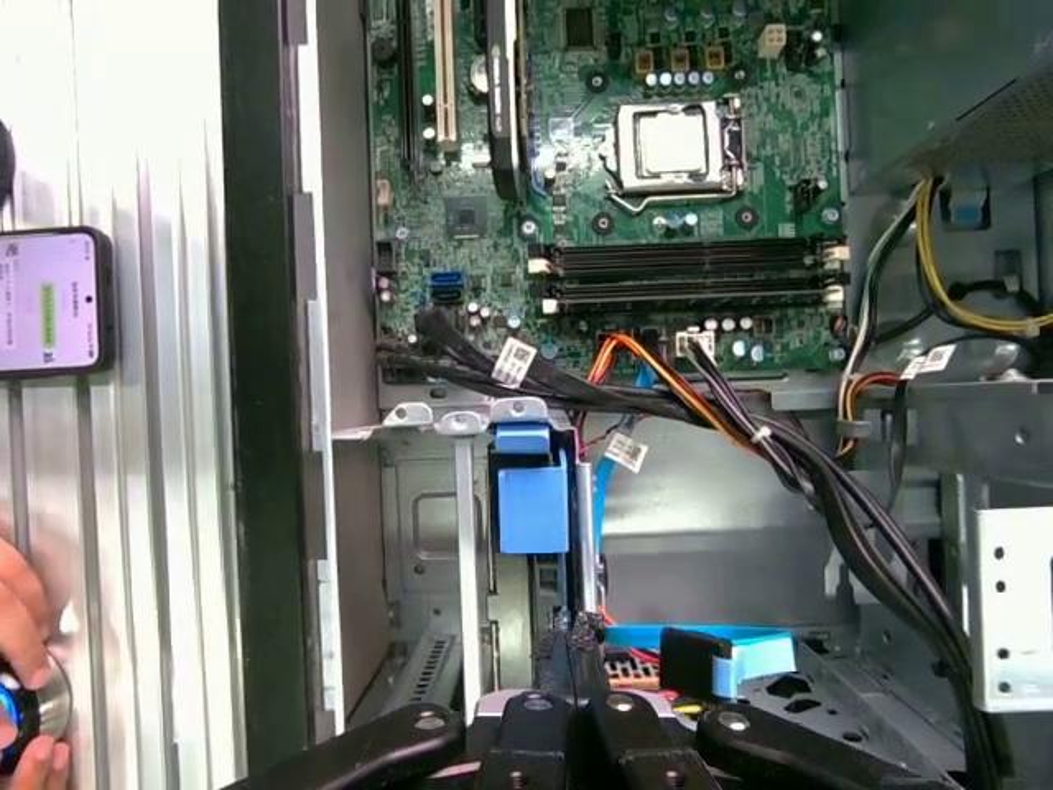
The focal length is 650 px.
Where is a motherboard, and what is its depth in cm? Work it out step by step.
Pixel: (598, 168)
Edges: (375, 187), (841, 187)
Size in the image = 841 - 375 = 466 px
Physical size ~ 24.2 cm
Depth = focal length * physical size / size in the image = 650 * 24.2 / 466 = 33.8 cm
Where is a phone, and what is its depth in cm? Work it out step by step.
Pixel: (56, 272)
Edges: (57, 229), (57, 374)
Size in the image = 374 - 229 = 145 px
Physical size ~ 7.8 cm
Depth = focal length * physical size / size in the image = 650 * 7.8 / 145 = 35.0 cm
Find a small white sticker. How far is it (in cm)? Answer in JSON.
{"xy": [517, 354], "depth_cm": 26.6}
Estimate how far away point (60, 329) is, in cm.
34.9
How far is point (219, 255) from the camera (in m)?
0.360
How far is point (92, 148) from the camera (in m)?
0.362
